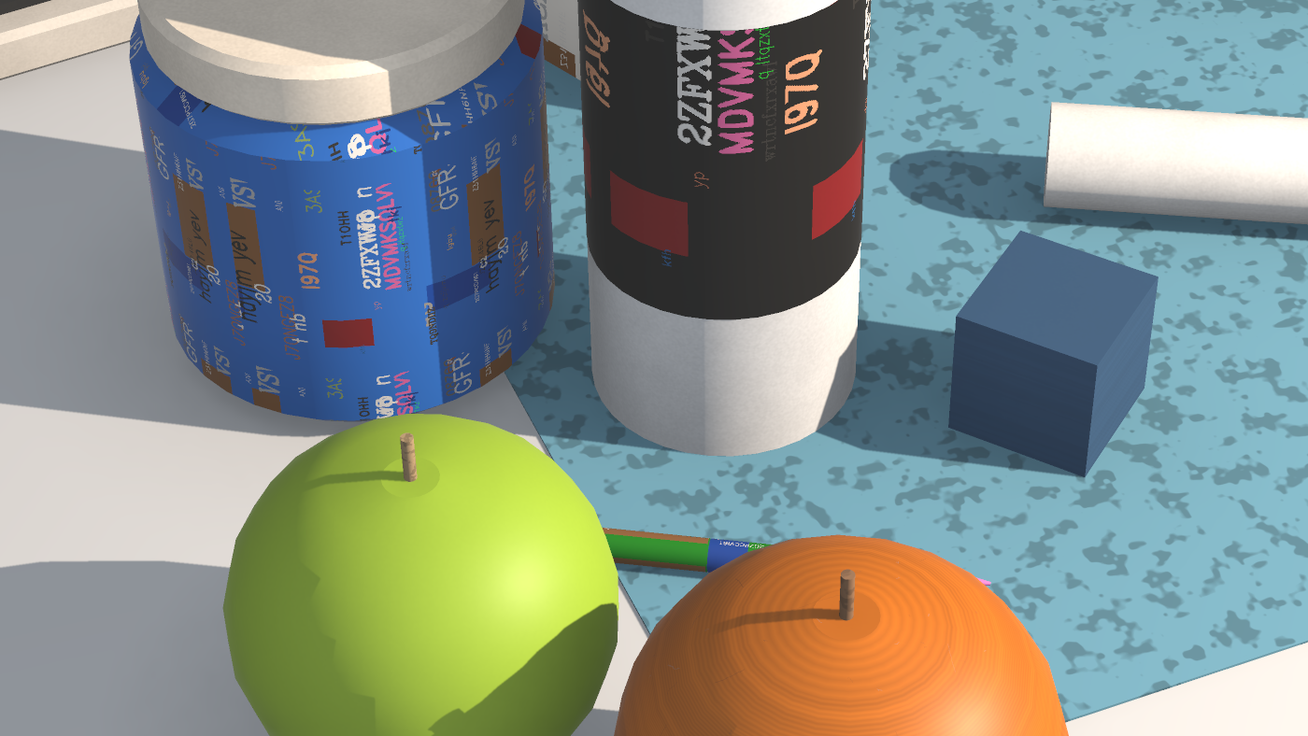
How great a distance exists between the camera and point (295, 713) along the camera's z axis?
22.30 inches

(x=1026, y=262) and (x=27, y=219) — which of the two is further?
(x=27, y=219)

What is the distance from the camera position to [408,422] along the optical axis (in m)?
0.585

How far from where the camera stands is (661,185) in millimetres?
625

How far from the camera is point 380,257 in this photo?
0.644 m

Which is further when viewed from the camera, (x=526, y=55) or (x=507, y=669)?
(x=526, y=55)

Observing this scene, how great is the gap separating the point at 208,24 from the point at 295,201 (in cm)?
4.0

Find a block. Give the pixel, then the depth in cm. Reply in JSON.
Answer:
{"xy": [1051, 352], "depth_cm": 64.8}

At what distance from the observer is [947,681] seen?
52.6cm

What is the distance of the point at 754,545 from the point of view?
25.27 inches

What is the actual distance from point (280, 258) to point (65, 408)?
0.076 meters

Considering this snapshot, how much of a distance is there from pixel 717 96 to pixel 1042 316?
0.096 m

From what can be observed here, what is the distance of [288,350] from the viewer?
66.2 cm

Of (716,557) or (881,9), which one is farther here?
(881,9)

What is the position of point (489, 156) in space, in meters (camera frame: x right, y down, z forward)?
(-0.035, -0.045, 0.644)

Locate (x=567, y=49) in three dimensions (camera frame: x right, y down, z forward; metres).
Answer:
(-0.022, -0.081, 0.771)

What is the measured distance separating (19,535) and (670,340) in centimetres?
14.7

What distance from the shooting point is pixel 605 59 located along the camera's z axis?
24.21 inches
